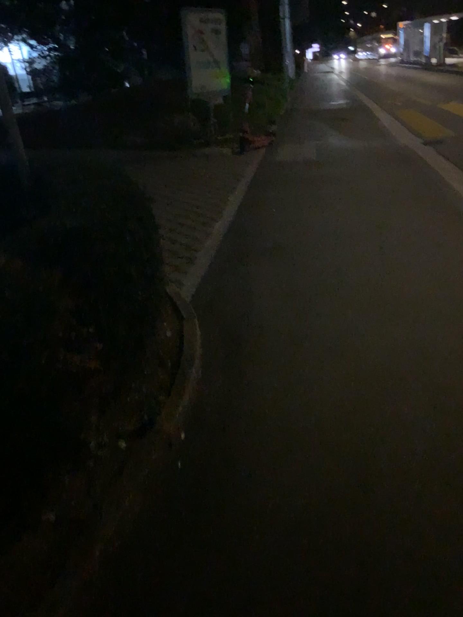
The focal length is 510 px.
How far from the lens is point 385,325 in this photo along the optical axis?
9.86ft

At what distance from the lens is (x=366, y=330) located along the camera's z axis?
2967 millimetres

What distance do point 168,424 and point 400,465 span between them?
0.93 metres

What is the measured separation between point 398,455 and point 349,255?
2.30 meters

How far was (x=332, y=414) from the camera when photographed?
227 cm

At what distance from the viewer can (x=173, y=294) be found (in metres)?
3.55

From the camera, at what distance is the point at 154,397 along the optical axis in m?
2.36

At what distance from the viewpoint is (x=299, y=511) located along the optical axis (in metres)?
1.80

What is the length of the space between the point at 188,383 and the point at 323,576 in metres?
1.15

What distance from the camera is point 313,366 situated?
2.65 m

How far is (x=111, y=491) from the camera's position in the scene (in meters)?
1.82

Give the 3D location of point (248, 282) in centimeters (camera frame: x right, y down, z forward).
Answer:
(13, -14, 372)

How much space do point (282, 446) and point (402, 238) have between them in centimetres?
280

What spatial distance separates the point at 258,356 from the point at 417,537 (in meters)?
1.28

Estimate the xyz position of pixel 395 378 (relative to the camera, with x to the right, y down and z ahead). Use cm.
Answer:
(80, 37, 250)

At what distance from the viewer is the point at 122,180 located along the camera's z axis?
8.89ft

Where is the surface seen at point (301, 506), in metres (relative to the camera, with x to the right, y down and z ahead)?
(0.25, 0.72, 1.82)
